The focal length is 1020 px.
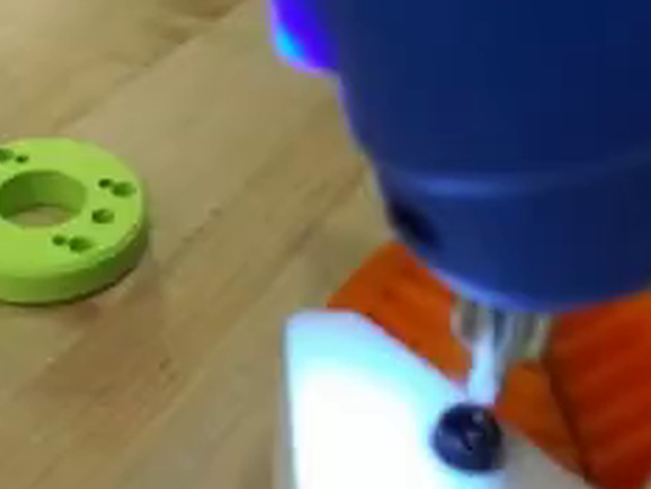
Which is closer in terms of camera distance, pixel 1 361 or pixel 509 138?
pixel 509 138

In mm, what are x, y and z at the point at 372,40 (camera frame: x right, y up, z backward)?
(5, 21, -105)

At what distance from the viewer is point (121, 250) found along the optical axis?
401mm

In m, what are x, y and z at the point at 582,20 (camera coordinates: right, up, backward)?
(0.024, 0.021, -0.095)

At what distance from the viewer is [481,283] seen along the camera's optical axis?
124mm

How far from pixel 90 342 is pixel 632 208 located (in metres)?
0.30

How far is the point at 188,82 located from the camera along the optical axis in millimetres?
532

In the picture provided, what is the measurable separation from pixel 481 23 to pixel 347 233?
0.35 metres

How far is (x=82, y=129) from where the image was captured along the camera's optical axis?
19.18 inches

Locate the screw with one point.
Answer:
(465, 440)

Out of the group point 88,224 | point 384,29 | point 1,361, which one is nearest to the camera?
point 384,29

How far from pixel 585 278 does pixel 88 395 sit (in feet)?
0.90

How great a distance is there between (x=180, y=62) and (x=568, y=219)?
0.46 metres

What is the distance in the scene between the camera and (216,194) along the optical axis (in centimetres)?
46.1

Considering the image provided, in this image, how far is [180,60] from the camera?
0.55 metres

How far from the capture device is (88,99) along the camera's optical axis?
50.9 cm

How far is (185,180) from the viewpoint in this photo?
1.534 feet
